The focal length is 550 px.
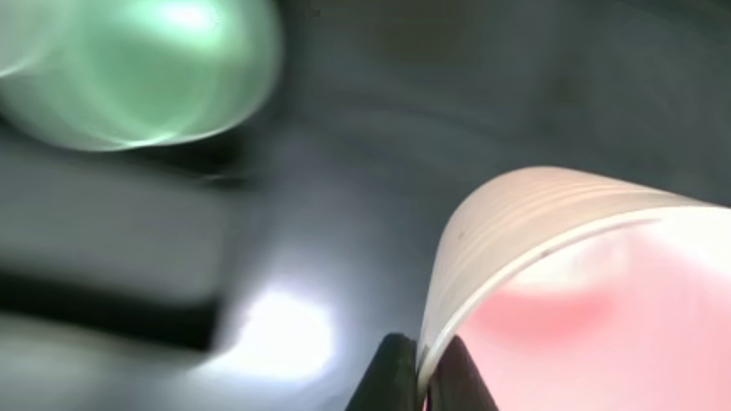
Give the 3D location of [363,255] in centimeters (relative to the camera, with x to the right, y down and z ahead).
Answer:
(-0.1, 3.0, 33.4)

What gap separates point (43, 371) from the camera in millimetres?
308

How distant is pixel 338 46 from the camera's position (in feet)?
1.02

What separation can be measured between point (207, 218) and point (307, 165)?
63mm

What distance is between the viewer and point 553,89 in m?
0.34

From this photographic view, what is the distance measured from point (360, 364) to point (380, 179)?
0.382 ft

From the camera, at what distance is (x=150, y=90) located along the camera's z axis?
0.964 ft

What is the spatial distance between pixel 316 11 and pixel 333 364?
0.21 m

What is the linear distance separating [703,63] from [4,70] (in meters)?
0.42

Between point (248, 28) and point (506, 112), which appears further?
point (506, 112)

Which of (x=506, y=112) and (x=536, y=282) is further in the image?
(x=506, y=112)

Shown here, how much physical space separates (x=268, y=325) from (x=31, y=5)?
207 millimetres

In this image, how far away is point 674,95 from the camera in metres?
0.36

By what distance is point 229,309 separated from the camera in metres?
0.32

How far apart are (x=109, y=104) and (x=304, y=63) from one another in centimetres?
10.4

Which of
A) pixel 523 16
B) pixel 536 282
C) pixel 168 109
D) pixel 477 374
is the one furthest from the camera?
pixel 523 16

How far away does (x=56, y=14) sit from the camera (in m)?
0.28

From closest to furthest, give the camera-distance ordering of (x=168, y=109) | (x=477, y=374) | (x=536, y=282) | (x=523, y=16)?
1. (x=477, y=374)
2. (x=536, y=282)
3. (x=168, y=109)
4. (x=523, y=16)

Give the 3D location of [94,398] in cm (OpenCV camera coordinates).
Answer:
(-15.2, 10.8, 31.6)

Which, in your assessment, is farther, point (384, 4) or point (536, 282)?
point (384, 4)

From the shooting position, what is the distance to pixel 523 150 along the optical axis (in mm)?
346

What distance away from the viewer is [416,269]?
343 mm

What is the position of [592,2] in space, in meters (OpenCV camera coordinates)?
(0.144, -0.128, 0.338)
